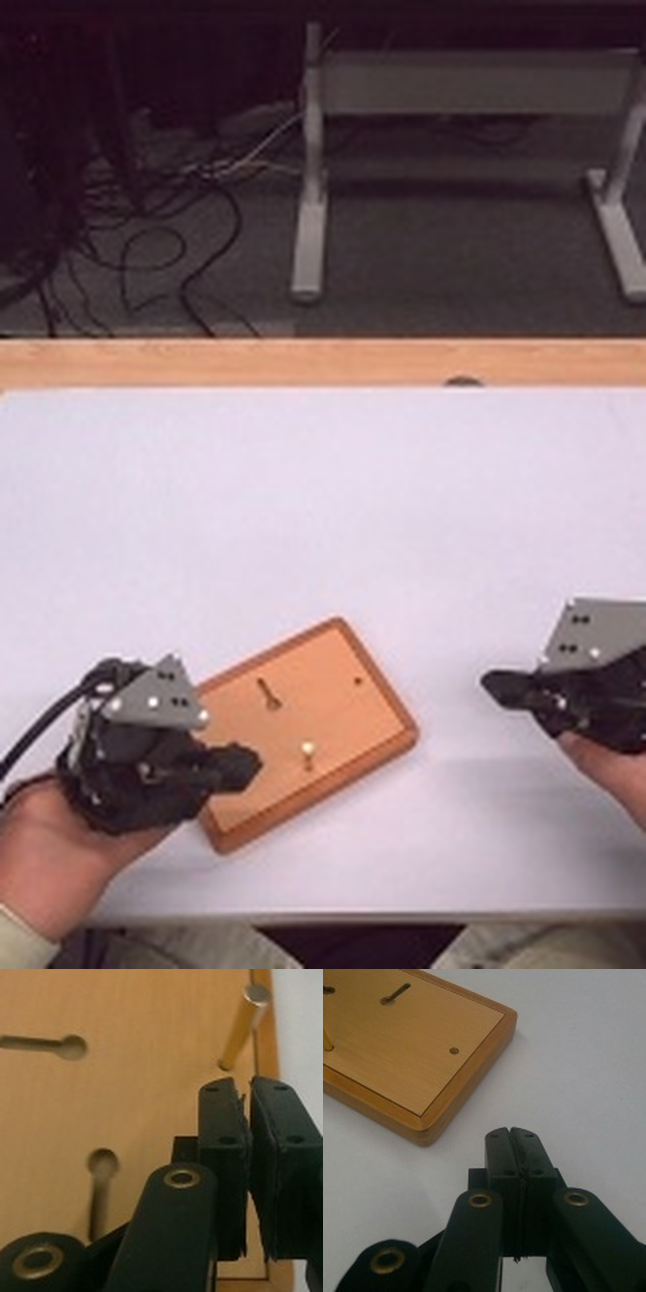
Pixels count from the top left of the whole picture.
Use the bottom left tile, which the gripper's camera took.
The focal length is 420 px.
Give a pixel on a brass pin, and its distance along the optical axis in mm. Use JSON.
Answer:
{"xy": [243, 1025], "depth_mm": 128}

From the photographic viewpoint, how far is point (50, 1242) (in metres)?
0.067

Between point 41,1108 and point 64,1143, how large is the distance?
0.59 inches

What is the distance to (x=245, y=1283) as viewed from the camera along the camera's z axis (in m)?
0.126

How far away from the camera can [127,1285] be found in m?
0.055

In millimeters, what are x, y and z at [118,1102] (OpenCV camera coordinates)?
(-15, -10, 150)

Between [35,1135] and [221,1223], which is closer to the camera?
[221,1223]

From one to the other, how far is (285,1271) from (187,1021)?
100 millimetres

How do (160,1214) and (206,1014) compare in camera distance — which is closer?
(160,1214)

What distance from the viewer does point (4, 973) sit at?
169mm

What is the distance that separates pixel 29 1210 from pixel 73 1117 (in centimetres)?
3.5

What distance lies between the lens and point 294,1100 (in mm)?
95

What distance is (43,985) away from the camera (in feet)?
0.551

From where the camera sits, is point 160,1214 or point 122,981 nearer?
point 160,1214

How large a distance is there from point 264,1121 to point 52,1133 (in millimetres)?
82

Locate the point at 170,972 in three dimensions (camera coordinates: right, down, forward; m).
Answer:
(0.004, -0.066, 0.174)

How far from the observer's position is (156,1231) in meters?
0.065

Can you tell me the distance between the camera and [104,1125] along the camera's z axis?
0.481 ft
